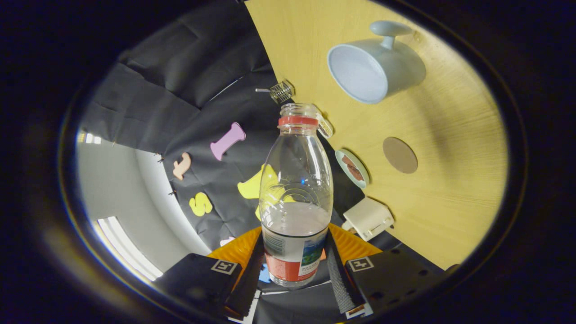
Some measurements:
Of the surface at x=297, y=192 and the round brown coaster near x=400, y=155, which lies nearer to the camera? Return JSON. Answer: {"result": "surface at x=297, y=192"}
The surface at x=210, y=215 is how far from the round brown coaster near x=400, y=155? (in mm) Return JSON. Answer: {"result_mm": 1285}
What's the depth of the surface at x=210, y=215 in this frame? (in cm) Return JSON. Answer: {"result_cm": 101.8}
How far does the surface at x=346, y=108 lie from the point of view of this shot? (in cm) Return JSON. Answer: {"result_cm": 40.9}
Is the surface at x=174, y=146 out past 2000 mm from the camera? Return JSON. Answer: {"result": false}
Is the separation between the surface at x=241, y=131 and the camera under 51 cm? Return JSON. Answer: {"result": false}
